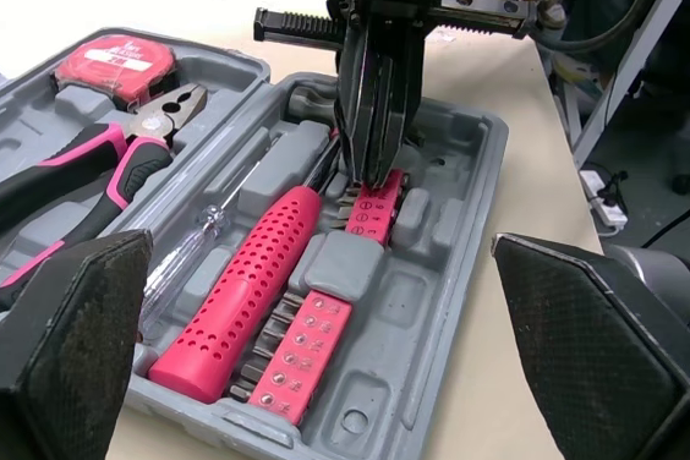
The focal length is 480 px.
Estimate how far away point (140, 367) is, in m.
0.14
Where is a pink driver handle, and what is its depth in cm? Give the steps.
Position in the image: (240, 288)
Opposite edges: (220, 276), (268, 311)
Size in the image = sqrt((268 - 220)^2 + (311 - 276)^2) = 59 px
Physical size: about 2.0 cm
Depth = focal length * physical size / size in the image = 480 * 2.0 / 59 = 16.3 cm
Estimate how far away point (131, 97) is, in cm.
24.8
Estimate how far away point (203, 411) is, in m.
0.13
